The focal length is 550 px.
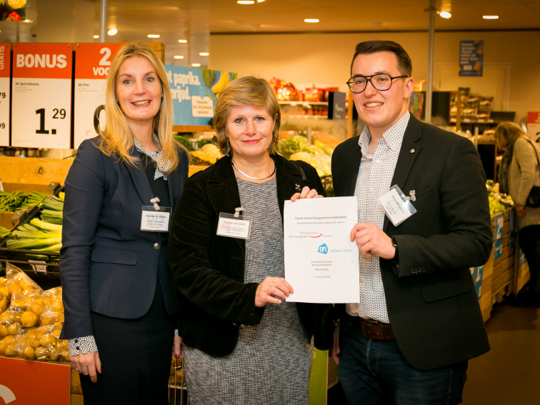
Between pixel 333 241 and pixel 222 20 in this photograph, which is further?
pixel 222 20

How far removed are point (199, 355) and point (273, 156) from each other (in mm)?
794

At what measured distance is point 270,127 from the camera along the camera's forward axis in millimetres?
1977

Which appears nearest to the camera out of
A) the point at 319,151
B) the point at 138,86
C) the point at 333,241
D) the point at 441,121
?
the point at 333,241

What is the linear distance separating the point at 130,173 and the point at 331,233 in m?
0.86

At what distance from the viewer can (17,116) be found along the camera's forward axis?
3.86 metres

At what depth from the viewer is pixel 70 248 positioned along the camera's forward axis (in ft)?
6.76

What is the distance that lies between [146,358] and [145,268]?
0.36 metres

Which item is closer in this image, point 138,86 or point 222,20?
point 138,86

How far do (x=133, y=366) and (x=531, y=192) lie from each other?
5462mm

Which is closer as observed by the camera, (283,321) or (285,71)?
(283,321)

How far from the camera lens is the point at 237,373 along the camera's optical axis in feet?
6.33

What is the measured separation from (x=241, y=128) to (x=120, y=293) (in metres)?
0.79

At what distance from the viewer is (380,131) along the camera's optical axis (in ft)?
6.70

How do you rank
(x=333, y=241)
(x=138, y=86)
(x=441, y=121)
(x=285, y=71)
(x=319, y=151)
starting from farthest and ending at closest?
(x=285, y=71) → (x=441, y=121) → (x=319, y=151) → (x=138, y=86) → (x=333, y=241)

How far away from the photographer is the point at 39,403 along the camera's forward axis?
8.92ft

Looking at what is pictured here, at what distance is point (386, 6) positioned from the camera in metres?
10.3

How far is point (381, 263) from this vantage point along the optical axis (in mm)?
1906

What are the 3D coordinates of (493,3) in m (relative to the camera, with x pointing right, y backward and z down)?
(4.00, -9.88, -3.55)

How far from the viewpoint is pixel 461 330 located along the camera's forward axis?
73.9 inches

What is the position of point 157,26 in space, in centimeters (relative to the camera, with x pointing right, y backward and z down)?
(-249, -1213, -391)

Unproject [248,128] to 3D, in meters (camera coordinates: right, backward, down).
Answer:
(-0.07, -1.93, -0.26)

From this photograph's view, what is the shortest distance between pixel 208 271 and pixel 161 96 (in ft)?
3.09
